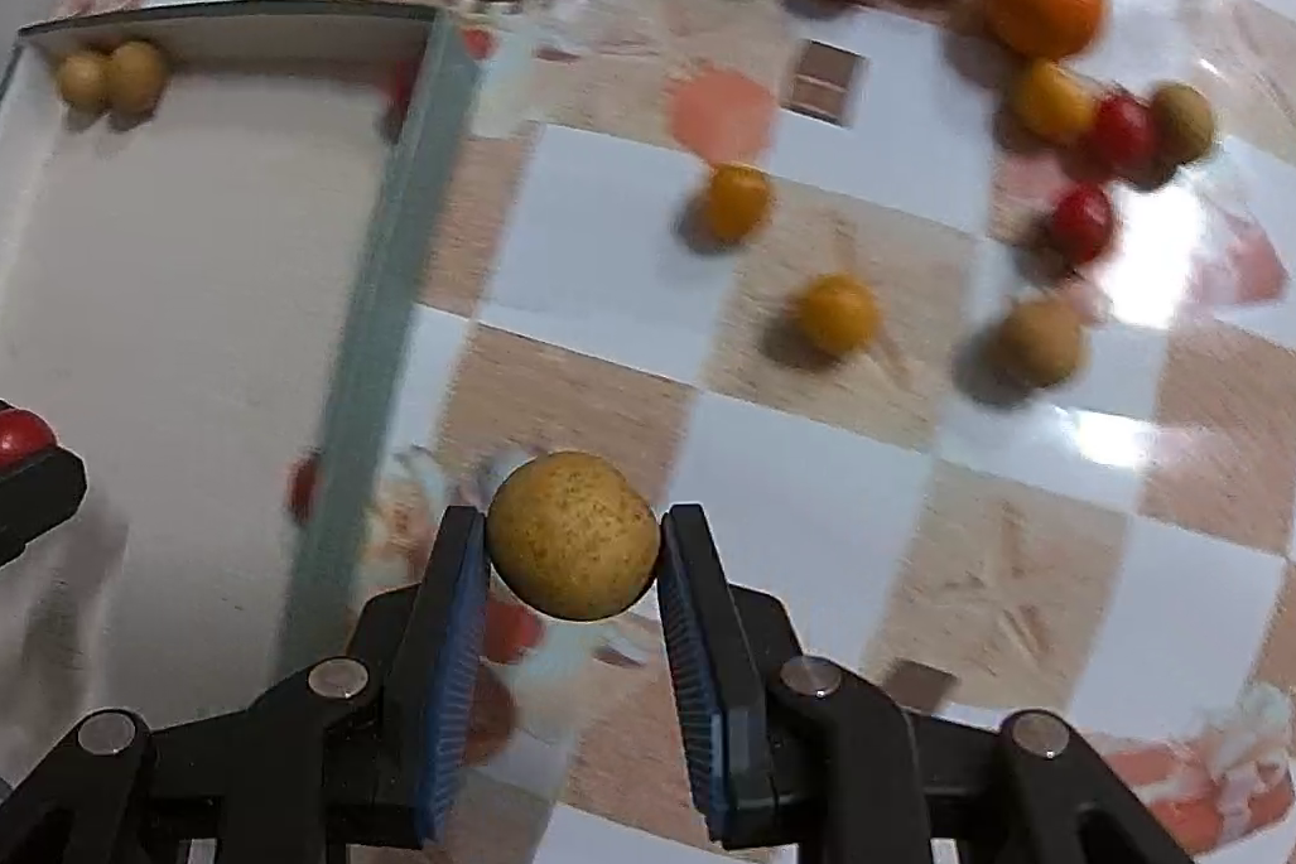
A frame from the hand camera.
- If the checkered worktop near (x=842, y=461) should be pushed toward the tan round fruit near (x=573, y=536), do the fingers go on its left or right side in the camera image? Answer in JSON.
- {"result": "right"}
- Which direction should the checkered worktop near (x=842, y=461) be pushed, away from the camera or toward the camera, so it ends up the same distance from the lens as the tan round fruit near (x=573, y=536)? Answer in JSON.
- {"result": "toward the camera"}
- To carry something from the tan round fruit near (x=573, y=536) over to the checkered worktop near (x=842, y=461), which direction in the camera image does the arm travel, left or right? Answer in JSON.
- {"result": "right"}
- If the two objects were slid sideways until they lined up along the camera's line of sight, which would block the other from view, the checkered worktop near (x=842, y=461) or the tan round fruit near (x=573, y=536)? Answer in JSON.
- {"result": "the tan round fruit"}
